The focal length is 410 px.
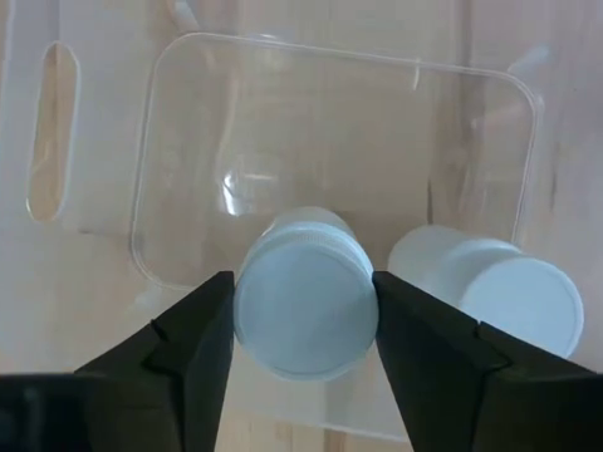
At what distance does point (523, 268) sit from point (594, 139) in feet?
0.36

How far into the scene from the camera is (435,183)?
0.619 ft

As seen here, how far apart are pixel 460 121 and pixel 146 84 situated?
144 mm

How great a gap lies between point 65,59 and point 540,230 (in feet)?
0.77

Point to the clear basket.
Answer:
[187,150]

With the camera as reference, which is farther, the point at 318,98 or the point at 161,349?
the point at 318,98

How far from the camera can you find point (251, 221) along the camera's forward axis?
0.19 meters

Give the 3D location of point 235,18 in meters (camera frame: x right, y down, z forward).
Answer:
(-0.030, -0.094, 0.183)

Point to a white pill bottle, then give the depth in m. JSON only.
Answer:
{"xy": [305, 312], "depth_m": 0.104}

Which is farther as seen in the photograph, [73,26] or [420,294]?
[73,26]

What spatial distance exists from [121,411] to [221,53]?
6.79 inches

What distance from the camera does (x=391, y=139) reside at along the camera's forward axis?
18.7 cm

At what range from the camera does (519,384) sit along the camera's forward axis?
0.05 metres

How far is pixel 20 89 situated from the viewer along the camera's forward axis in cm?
18.6

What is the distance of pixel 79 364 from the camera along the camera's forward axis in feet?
0.64

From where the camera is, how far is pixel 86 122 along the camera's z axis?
186 millimetres

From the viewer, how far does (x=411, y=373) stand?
0.08 metres

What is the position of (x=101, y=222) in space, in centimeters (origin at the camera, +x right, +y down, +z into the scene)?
(-9.6, -0.1, 19.0)

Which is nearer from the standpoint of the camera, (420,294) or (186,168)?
(420,294)
